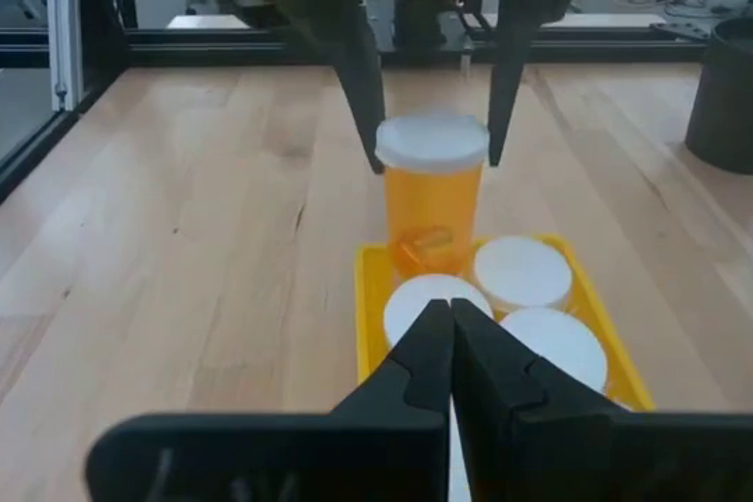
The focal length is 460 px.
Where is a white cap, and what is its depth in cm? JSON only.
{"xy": [434, 141], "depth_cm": 17.8}
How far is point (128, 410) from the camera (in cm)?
22.4
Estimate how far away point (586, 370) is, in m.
0.17
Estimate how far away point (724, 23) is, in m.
0.38
